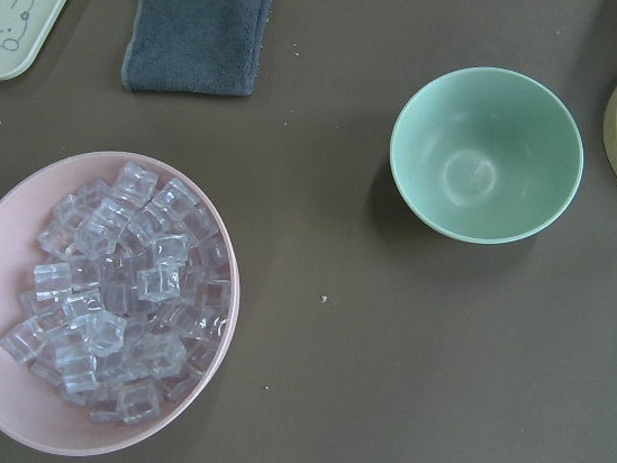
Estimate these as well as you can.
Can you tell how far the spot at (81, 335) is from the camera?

38 centimeters

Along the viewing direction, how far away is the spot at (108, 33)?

50 centimeters

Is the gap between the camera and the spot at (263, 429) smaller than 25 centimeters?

No

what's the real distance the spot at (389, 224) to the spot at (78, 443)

27 centimeters

